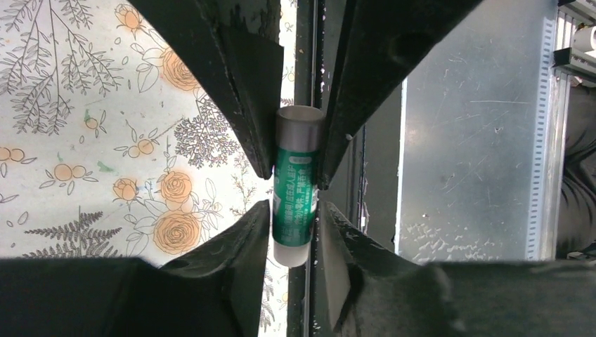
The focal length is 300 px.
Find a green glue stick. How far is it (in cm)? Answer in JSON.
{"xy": [301, 119], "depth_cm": 10.9}
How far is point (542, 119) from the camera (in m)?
0.559
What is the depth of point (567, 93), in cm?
59.8
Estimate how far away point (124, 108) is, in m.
0.246
